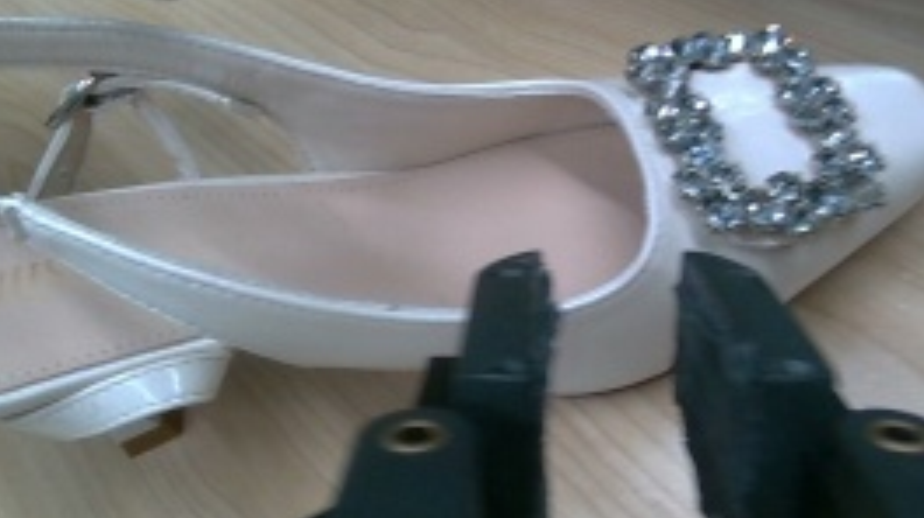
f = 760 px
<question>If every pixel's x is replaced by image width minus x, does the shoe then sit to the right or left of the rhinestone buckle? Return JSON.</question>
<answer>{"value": "right"}</answer>
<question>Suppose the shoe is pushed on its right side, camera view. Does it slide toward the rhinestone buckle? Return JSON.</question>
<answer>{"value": "no"}</answer>
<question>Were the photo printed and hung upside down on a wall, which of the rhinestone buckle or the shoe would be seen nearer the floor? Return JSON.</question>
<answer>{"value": "the rhinestone buckle"}</answer>
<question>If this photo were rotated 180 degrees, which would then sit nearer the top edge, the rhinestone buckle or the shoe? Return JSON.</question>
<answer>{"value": "the shoe"}</answer>
